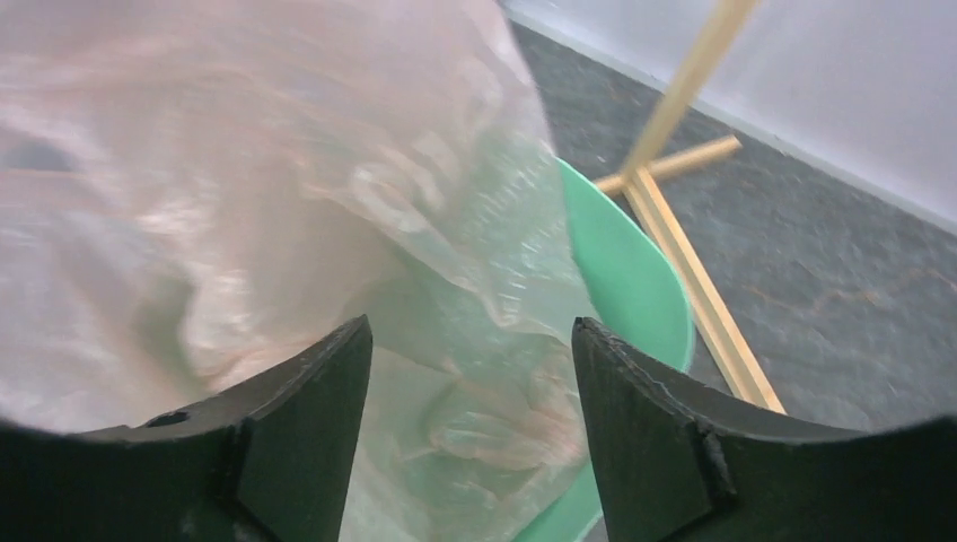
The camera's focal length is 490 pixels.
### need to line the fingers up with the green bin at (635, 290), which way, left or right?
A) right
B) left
A

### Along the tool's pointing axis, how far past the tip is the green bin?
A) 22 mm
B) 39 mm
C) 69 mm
C

